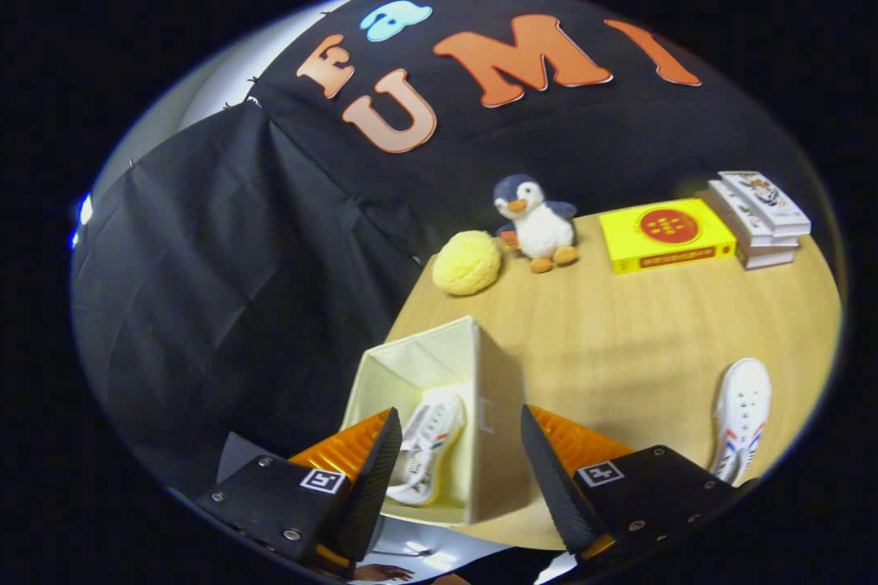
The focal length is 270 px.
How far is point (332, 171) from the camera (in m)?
0.89
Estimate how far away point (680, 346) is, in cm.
27.5
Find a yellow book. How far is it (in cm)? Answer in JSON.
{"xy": [661, 234], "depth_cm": 37.8}
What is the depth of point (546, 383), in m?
0.37
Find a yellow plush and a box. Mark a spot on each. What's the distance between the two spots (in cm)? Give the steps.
Yellow plush: at (466, 266), depth ≈ 56.8 cm
Box: at (444, 360), depth ≈ 37.0 cm
Difference in the image plane ≈ 18.6 cm
Depth difference = 56.8 - 37.0 = 19.8 cm
Distance = √(difference in the image plane² + depth difference²) = √(18.6² + 19.8²) = 27.2 cm
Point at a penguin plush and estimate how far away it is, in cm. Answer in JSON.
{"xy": [541, 218], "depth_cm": 49.5}
